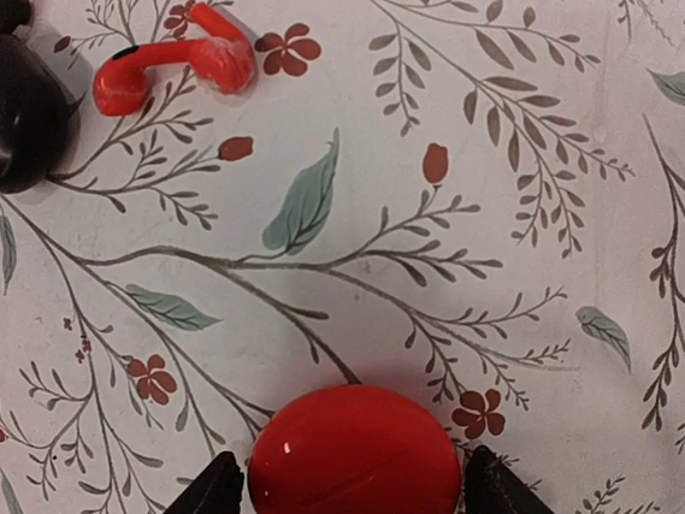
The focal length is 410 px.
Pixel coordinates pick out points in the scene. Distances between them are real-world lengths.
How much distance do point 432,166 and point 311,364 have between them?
0.181 ft

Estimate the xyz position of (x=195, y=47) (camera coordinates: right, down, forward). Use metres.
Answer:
(-0.035, -0.049, 0.084)

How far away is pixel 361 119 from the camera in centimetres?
9.5

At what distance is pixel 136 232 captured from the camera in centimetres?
10.2

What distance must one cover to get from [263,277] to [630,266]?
94 millimetres

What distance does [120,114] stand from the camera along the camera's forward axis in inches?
3.79

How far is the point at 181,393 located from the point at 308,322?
4.2 cm

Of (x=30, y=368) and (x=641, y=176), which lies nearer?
(x=641, y=176)

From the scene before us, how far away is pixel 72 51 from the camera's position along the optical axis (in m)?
0.104

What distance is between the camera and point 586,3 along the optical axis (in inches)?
3.42

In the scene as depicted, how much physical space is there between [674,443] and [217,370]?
0.136 metres

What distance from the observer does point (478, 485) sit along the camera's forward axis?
2.98 inches

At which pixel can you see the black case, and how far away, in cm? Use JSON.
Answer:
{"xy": [15, 116], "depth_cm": 8.4}

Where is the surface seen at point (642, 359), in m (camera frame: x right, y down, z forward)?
(0.081, 0.027, 0.088)

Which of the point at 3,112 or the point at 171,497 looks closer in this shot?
the point at 3,112

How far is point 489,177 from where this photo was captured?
0.092 metres

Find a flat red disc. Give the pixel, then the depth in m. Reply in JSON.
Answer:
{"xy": [354, 467], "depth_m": 0.079}

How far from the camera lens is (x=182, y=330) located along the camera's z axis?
0.101 meters
